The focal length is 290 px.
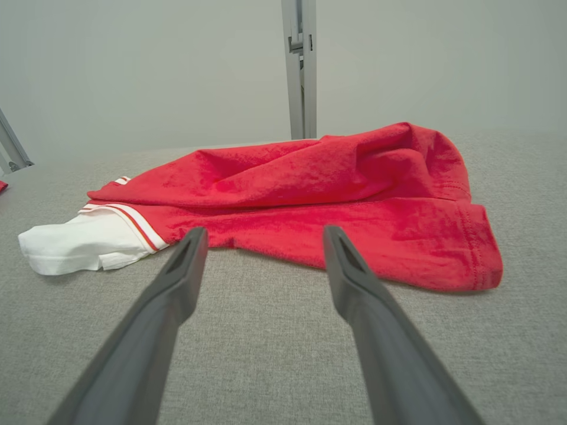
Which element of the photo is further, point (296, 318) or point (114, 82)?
point (114, 82)

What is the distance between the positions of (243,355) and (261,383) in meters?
0.022

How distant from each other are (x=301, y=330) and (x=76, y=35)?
97.2 centimetres

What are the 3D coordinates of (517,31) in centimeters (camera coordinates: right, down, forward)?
(51.1, -39.5, 65.6)

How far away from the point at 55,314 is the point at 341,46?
0.762 m

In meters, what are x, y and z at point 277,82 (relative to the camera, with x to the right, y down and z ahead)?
(-0.015, -0.345, 0.772)

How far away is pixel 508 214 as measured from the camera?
0.949 feet

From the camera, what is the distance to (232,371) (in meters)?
0.192

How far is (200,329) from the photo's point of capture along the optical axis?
21.3 centimetres

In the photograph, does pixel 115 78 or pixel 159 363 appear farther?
pixel 115 78

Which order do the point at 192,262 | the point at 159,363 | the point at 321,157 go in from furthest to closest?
1. the point at 321,157
2. the point at 192,262
3. the point at 159,363

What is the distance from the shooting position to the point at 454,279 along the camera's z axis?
218 millimetres

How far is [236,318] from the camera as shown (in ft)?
0.713

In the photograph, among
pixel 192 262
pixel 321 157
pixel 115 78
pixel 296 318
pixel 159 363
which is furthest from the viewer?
pixel 115 78

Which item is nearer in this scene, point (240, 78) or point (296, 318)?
point (296, 318)

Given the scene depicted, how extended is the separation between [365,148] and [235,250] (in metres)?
0.156

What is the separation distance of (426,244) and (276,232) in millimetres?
124

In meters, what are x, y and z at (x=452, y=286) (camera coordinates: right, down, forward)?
(0.120, 0.053, 0.219)

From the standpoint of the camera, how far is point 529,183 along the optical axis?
1.089ft

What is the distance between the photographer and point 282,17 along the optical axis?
0.689 meters

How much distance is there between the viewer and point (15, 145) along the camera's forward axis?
0.934 meters

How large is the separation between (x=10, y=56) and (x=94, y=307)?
1.016m

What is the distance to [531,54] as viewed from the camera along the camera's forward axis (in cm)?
67.6
